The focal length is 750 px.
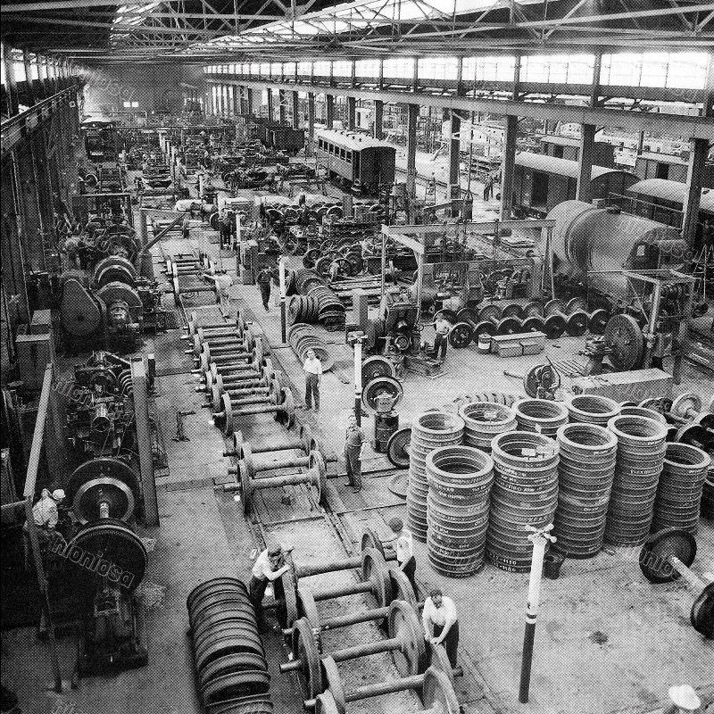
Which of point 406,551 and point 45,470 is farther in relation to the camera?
point 45,470

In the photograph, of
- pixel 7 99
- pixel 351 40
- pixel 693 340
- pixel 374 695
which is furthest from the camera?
pixel 351 40

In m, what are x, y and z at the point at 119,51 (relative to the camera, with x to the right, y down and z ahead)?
(-10.28, -13.21, 32.47)

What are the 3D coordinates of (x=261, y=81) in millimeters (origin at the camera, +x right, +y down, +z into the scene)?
(-8169, -23662, 64562)

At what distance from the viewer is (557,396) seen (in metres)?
13.3

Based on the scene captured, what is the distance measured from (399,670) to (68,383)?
858 cm

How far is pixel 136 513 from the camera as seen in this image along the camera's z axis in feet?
34.7

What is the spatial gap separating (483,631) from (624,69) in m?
20.0

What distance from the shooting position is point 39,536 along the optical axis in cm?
855

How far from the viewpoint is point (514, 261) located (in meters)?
20.0

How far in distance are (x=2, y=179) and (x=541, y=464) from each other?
1111 cm

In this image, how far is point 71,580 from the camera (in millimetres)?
8750

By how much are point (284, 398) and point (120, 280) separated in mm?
7959

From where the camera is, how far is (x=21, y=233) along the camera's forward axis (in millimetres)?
19219

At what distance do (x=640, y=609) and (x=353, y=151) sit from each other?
101 feet

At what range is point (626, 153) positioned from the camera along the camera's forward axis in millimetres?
31250

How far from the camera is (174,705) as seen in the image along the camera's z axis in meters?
7.48

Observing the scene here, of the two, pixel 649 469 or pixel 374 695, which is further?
pixel 649 469

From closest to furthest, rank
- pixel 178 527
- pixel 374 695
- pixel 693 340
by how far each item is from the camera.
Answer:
pixel 374 695
pixel 178 527
pixel 693 340

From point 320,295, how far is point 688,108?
1824 centimetres

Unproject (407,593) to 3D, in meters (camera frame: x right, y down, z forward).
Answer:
(0.54, 2.52, 7.99)

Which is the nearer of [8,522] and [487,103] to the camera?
[8,522]

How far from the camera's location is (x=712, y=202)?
21766mm
